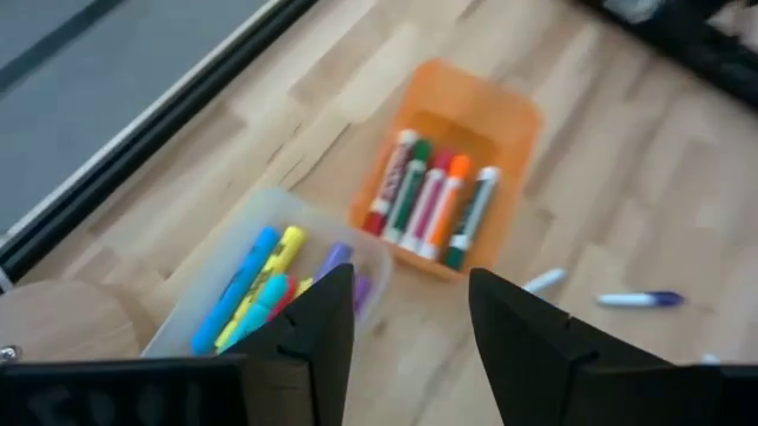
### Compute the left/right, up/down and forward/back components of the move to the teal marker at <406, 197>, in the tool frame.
1.3 centimeters right, 5.4 centimeters down, 26.0 centimeters forward.

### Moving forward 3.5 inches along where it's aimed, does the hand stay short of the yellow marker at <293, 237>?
Yes.

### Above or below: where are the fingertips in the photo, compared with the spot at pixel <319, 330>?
Above.

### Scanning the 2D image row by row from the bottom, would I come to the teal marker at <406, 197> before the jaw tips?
No.

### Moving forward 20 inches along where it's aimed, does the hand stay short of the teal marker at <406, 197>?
No.

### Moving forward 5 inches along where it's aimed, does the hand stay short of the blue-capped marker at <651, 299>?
Yes.

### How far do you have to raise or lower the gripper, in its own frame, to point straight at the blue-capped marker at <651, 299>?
15.0 centimeters down.

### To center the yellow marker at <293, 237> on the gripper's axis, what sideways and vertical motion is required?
9.2 centimeters left, 8.1 centimeters down.

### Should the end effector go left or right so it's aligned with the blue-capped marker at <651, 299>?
Right.

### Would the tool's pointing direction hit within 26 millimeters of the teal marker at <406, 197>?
No.

